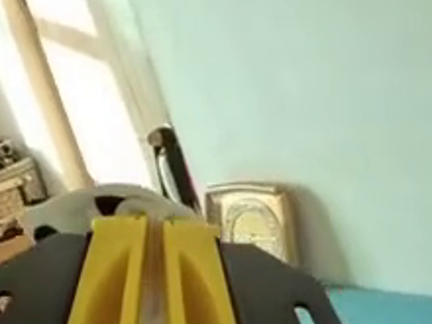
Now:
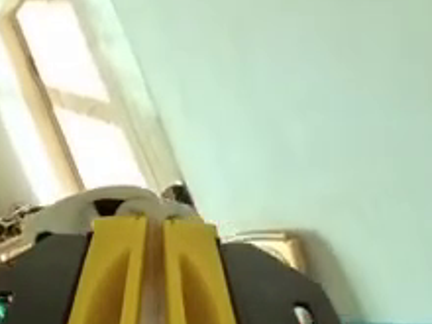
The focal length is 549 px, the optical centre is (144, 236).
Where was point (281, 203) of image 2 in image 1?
[274, 154]
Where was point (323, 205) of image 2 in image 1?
[317, 159]
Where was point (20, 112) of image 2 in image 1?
[6, 42]
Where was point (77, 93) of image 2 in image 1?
[65, 25]
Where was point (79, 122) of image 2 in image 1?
[66, 56]
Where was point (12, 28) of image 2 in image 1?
out of view
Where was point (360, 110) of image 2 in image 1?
[362, 64]
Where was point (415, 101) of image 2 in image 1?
[423, 58]
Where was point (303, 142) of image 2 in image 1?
[297, 93]
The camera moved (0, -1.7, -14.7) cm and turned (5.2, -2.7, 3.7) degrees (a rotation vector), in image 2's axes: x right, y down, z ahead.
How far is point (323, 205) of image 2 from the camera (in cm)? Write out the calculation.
In image 1: (317, 159)
Lens distortion: too large to triangulate
Depth by eye ≈ 223.5 cm
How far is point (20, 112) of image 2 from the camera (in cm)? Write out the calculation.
In image 1: (6, 42)
Lens distortion: too large to triangulate
Depth by eye ≈ 420.5 cm
